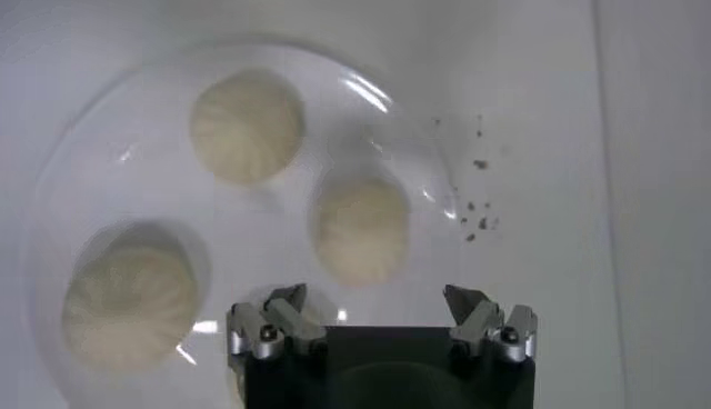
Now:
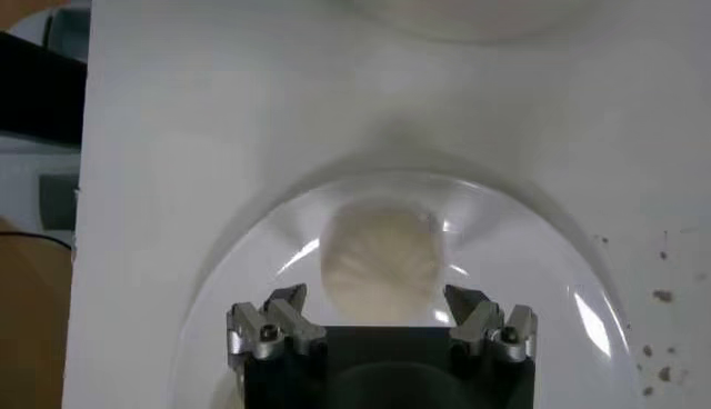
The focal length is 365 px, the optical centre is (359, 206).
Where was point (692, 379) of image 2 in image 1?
[501, 228]
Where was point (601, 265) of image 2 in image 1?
[434, 140]
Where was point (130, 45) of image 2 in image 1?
out of view
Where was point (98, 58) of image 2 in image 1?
out of view
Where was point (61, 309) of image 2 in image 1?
out of view
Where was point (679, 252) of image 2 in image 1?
[491, 130]
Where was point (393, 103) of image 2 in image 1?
out of view
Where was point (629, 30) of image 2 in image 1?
out of view
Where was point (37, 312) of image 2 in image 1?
out of view
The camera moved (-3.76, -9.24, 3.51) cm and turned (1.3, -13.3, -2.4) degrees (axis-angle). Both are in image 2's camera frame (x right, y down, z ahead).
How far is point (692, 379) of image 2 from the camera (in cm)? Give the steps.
Same point in image 1: (501, 228)
Lens distortion: small
Corrected for the turn = (501, 228) rotated by (-1.3, 13.3, 2.4) degrees = (609, 248)
Parallax in y = 248 - 379 = -131 px
Pixels from centre = 248 - 206 = 42 px
Depth = (focal length * move down - pixels from centre * move ahead) / parallax = (365 * (-9.24) - 42 * 3.51) / (-131) = (-3372.6 - 147.42) / (-131) = -3520.02 / (-131) = 26.9 cm
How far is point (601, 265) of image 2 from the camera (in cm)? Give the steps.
Same point in image 1: (434, 140)
Lens distortion: small
Corrected for the turn = (434, 140) rotated by (-1.3, 13.3, 2.4) degrees = (531, 149)
Parallax in y = 149 - 265 = -116 px
Pixels from centre = 149 - 206 = -57 px
Depth = (focal length * move down - pixels from centre * move ahead) / parallax = (365 * (-9.24) - (-57) * 3.51) / (-116) = (-3372.6 - (-200.07)) / (-116) = -3172.53 / (-116) = 27.3 cm
